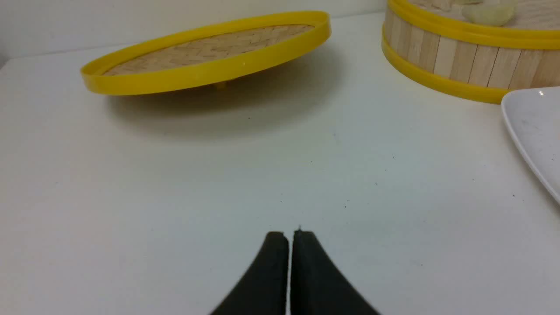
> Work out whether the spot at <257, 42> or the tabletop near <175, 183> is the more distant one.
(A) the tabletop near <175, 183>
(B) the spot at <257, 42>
B
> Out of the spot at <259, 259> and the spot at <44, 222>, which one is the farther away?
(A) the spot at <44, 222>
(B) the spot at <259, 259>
A
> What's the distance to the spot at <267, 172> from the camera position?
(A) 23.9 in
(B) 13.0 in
B
